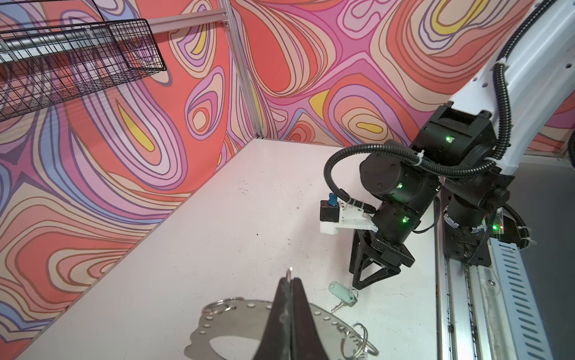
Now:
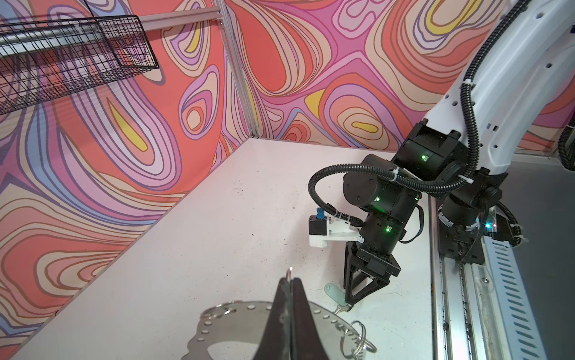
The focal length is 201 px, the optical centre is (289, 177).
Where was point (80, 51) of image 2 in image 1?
[91, 54]
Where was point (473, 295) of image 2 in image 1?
[479, 297]
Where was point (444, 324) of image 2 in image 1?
[449, 326]
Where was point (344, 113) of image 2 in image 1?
[348, 114]
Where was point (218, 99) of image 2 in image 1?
[224, 100]
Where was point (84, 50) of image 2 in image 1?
[94, 53]
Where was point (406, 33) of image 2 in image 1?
[411, 34]
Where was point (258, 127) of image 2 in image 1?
[263, 128]
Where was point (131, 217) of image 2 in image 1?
[139, 215]
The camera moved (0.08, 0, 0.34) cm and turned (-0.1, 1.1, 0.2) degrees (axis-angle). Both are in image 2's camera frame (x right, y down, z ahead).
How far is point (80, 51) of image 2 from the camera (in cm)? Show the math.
Match in image 1: (91, 54)
Lens distortion: small, but non-square pixels can throw off triangulation
Depth ≈ 44.7 cm
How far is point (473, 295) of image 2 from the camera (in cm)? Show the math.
Match in image 1: (479, 297)
Lens distortion: small, but non-square pixels can throw off triangulation
Depth ≈ 34.6 cm
